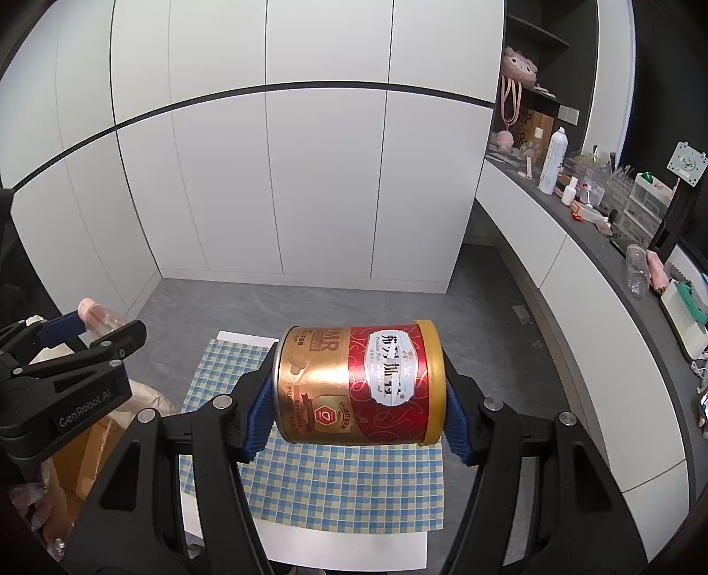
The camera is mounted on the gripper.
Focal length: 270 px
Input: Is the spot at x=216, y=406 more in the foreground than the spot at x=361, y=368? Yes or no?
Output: Yes
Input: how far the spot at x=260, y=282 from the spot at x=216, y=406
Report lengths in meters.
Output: Around 1.487 m
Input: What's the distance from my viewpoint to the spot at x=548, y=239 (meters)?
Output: Around 0.599 m
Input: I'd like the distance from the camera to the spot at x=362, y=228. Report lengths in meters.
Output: Around 1.237 m
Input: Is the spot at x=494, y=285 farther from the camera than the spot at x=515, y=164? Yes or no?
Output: Yes
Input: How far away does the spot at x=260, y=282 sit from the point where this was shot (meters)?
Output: Around 1.472 m
